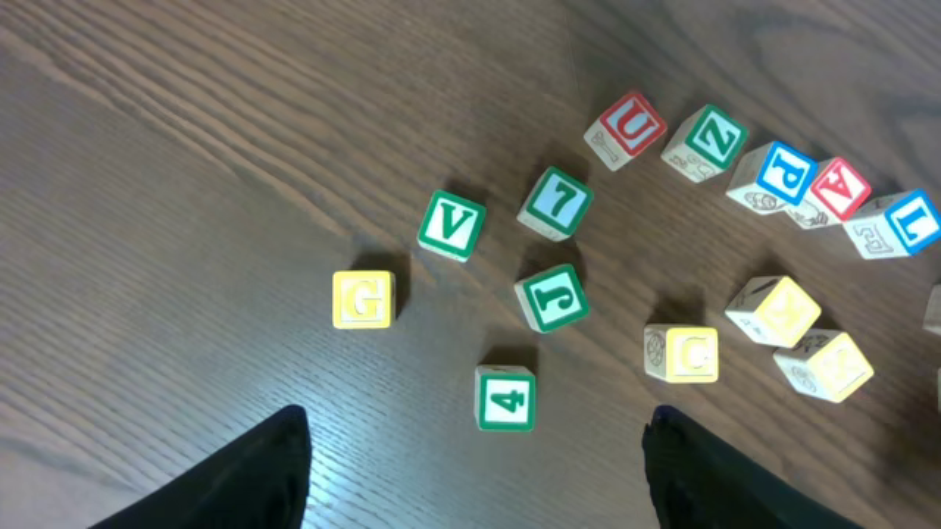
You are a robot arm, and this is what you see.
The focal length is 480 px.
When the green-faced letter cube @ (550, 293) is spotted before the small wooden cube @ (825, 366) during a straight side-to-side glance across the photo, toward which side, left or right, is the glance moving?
Right
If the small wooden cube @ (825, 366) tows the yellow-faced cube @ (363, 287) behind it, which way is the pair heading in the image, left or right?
Right
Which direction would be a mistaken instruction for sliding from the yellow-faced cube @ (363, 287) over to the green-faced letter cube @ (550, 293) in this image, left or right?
Left
